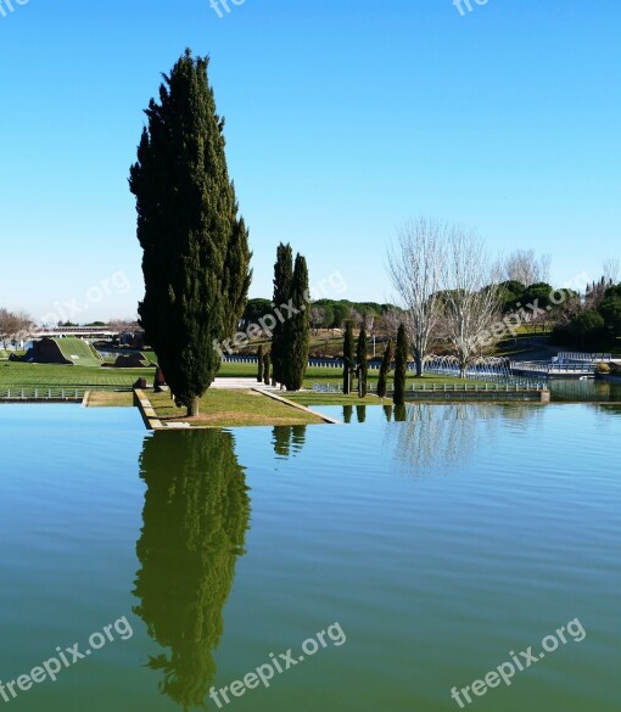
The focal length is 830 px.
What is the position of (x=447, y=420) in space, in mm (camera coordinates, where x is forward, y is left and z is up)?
(31174, -5165, -2433)

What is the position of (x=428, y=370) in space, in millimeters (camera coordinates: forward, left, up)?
(70631, -10038, -1248)

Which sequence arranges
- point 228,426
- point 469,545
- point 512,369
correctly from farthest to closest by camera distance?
point 512,369 → point 228,426 → point 469,545

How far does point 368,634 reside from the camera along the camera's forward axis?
8670 millimetres

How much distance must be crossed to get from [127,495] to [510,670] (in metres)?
9.53

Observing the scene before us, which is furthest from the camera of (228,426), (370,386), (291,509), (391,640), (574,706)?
(370,386)

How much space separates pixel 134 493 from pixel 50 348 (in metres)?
58.9

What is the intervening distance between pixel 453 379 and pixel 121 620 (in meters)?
47.5

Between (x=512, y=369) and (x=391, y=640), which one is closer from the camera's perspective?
(x=391, y=640)

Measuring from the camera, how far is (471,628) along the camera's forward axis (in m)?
8.87

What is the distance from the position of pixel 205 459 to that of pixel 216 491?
4.15 metres

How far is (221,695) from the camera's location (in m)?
7.41

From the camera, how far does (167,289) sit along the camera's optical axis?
26.9 meters

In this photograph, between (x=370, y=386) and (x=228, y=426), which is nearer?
(x=228, y=426)

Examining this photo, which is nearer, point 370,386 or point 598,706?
point 598,706

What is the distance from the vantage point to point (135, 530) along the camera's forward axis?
13168 mm

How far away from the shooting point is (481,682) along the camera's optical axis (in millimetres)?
7620

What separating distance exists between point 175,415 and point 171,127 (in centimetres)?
987

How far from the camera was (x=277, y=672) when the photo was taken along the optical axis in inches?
307

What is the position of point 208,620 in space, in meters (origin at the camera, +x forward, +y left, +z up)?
(9.15, 1.13, -2.93)

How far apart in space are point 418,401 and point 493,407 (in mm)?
4412

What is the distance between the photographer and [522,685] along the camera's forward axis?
7609 millimetres

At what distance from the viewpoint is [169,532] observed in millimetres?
13129
